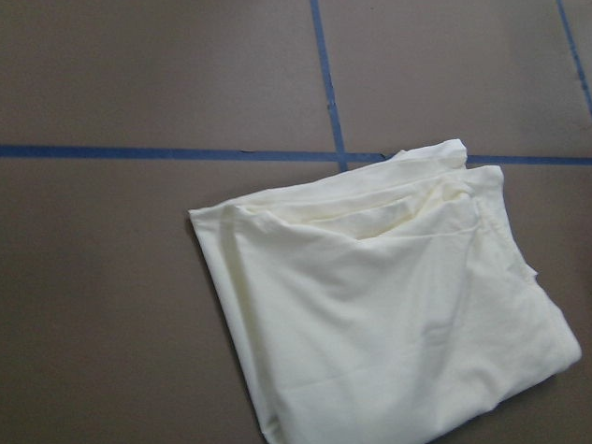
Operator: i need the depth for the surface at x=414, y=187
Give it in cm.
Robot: ~45.0cm.
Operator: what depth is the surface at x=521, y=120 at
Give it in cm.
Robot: ~54.5cm.
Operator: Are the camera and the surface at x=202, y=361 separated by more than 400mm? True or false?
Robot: False.
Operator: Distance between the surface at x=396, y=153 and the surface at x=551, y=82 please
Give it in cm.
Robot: ~28.7cm.
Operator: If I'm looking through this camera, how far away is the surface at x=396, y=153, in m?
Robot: ~0.465m.
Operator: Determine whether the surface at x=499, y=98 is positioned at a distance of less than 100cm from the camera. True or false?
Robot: True.
